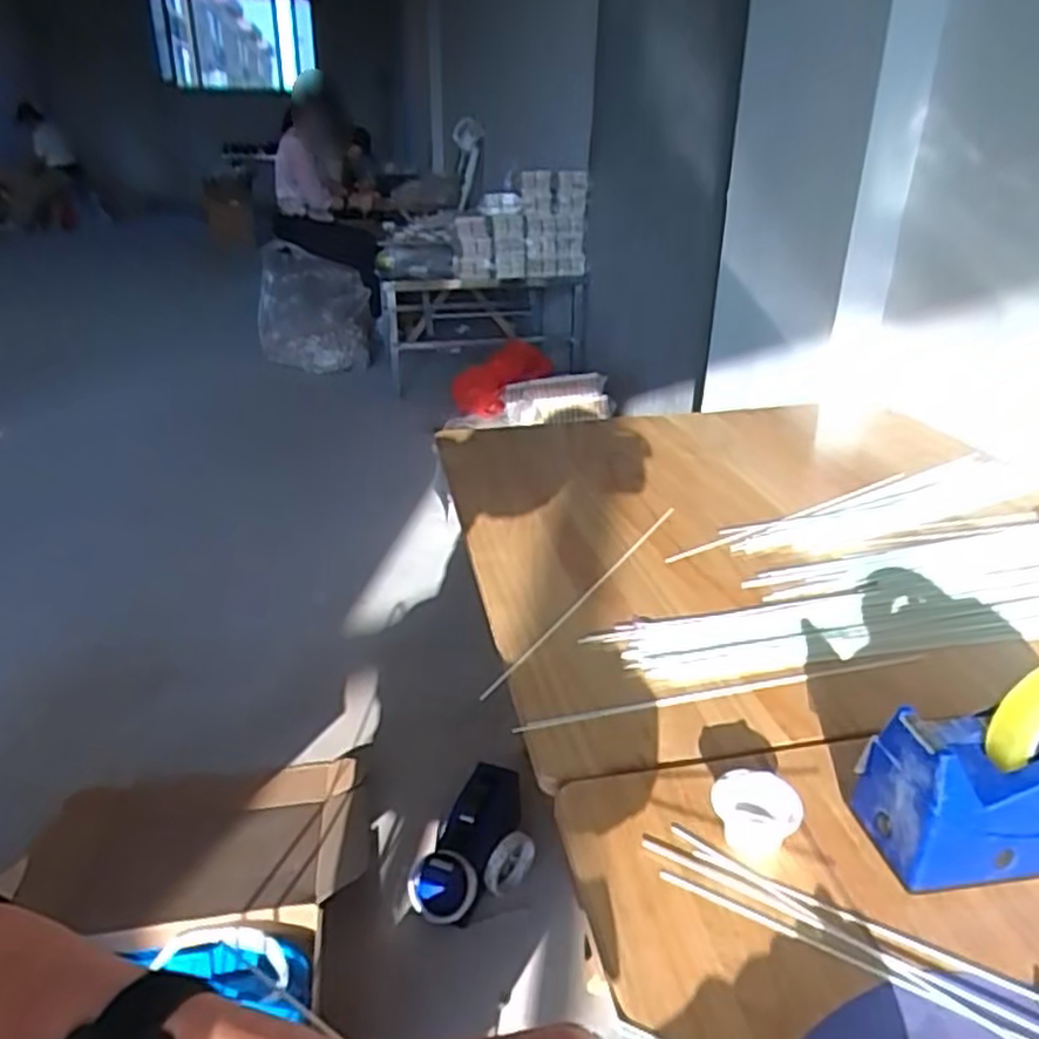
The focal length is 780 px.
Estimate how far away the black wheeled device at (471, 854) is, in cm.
106.8
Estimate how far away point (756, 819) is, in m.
0.489
